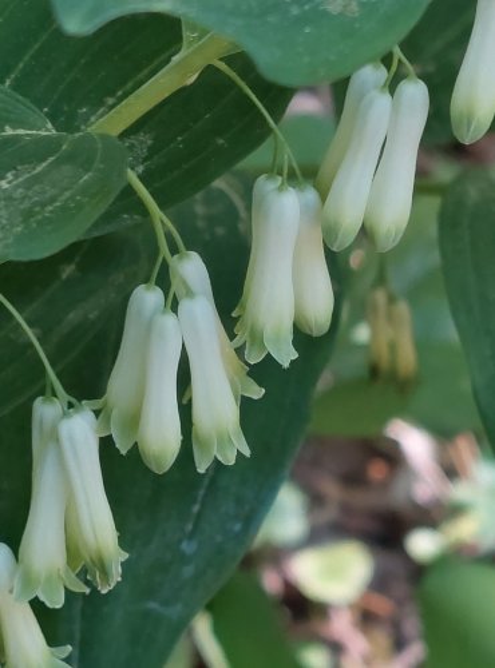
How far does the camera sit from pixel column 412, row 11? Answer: 163 mm
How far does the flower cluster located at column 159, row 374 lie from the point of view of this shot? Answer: 186 mm
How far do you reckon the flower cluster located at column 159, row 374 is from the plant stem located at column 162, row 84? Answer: 31 mm
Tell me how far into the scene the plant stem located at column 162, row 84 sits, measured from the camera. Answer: 182 mm
